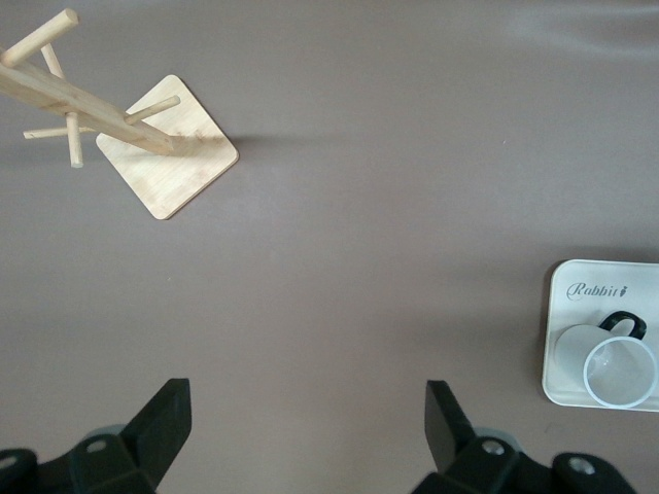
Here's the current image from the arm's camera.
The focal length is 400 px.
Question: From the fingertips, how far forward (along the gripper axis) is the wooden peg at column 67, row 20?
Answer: around 11.8 centimetres

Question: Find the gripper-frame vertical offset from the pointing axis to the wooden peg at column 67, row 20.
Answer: 20.7 centimetres up

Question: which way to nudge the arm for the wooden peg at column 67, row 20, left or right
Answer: left

